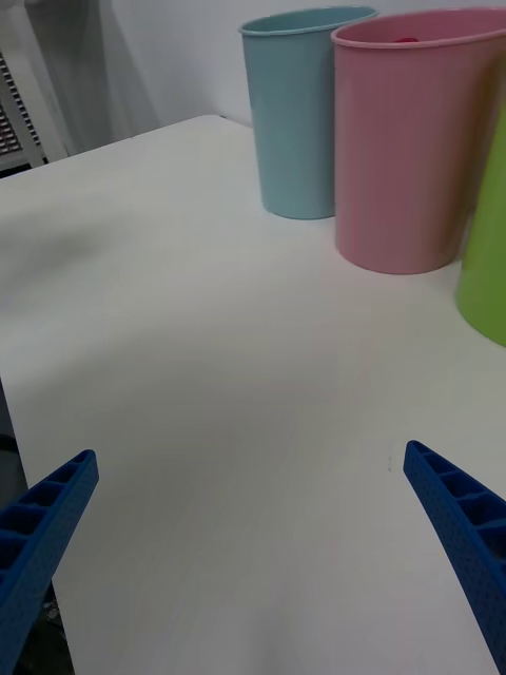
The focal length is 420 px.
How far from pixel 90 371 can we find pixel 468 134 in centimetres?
41.5

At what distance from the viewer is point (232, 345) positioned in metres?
0.41

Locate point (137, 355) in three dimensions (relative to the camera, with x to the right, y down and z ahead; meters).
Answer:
(-0.112, 0.015, 0.418)

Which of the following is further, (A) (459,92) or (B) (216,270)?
(B) (216,270)

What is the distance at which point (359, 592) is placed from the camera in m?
0.25

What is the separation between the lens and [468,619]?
0.756 ft

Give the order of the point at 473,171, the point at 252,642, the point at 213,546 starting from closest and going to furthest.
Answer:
the point at 252,642 → the point at 213,546 → the point at 473,171

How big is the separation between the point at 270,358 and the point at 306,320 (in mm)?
63

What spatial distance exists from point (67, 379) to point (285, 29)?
52.5 cm

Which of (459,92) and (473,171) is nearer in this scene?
(459,92)

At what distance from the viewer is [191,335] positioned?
43.0 centimetres

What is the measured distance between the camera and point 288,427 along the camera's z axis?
336 millimetres

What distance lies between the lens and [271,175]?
1.836 ft

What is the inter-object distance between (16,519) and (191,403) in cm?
26.1

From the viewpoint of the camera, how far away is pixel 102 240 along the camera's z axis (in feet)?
1.97

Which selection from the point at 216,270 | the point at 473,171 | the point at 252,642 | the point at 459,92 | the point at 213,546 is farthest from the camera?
the point at 216,270

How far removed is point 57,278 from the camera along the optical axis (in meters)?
0.54

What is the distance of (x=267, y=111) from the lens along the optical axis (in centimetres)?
50.1

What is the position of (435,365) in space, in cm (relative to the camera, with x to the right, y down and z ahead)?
(16.5, 2.2, 36.5)

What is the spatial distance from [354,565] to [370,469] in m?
0.07

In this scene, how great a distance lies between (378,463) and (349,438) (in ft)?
0.10

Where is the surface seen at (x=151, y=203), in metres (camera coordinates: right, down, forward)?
(-0.159, -0.225, 0.676)

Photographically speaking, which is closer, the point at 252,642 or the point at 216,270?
the point at 252,642
